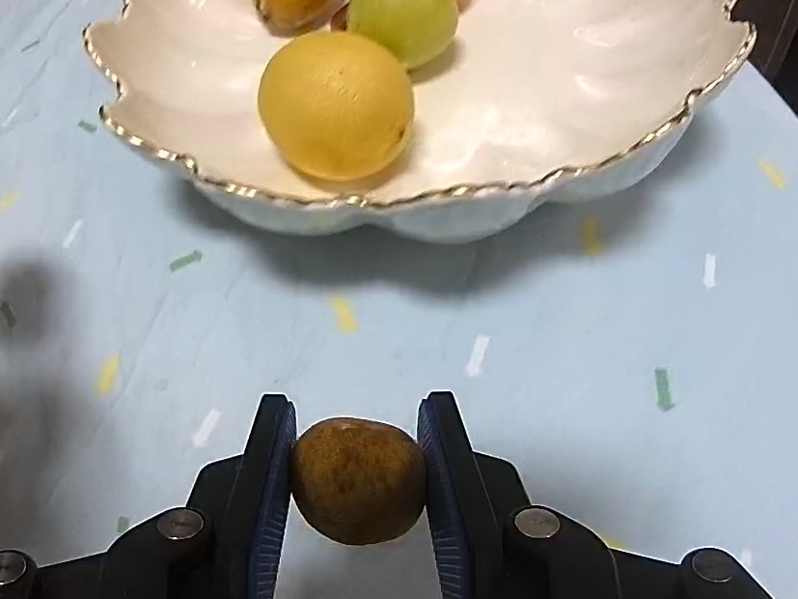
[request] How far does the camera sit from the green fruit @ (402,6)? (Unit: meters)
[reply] I'd say 0.231 m.
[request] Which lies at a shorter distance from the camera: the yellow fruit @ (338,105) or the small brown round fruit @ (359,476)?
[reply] Going with the small brown round fruit.
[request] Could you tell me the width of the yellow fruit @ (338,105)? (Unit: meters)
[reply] Roughly 0.057 m.
